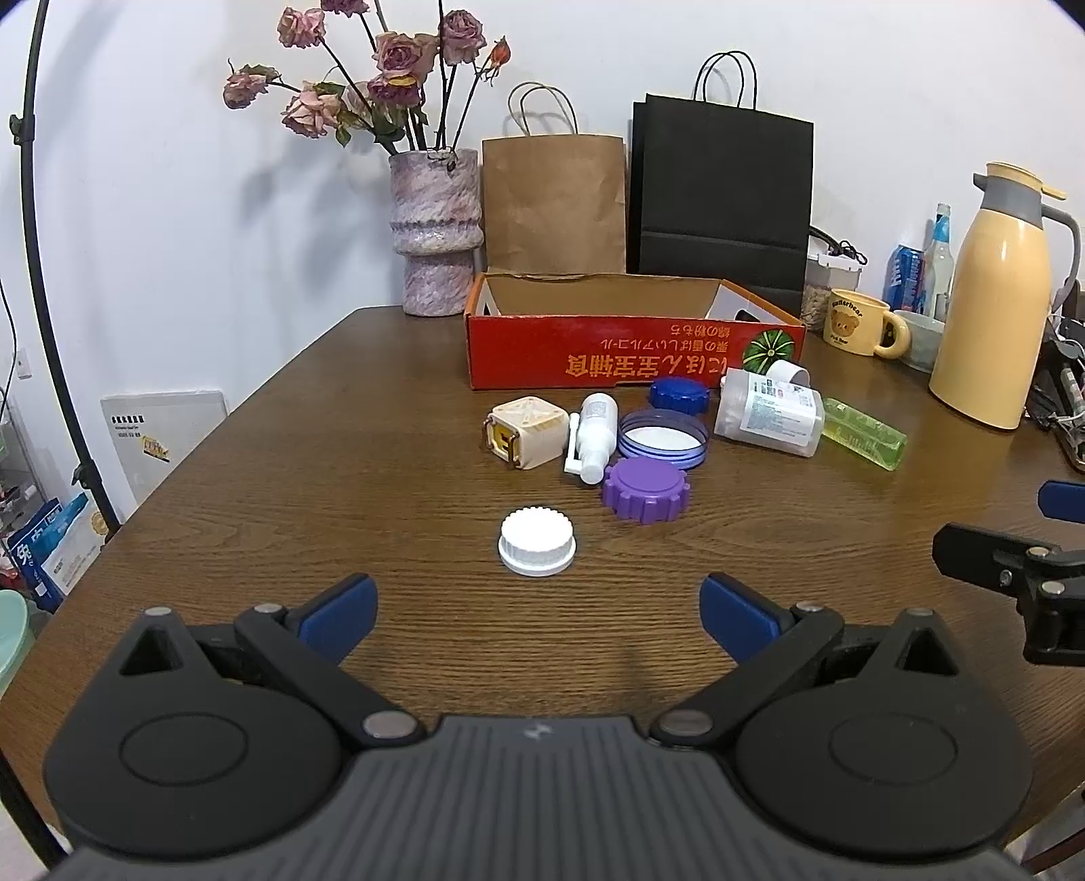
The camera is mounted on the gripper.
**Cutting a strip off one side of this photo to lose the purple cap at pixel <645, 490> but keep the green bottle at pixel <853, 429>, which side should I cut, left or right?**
left

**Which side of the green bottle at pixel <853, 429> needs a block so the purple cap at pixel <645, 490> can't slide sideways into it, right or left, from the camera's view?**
left

